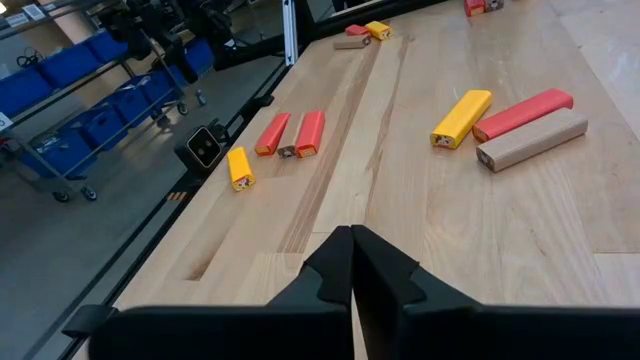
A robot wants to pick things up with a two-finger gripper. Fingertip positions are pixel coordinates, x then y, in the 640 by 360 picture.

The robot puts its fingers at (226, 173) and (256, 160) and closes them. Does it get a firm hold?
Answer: Yes

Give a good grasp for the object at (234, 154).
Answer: [[225, 178], [258, 160]]

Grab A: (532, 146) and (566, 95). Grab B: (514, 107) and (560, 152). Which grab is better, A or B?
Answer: B

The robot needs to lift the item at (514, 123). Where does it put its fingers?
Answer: [[507, 104], [587, 147]]

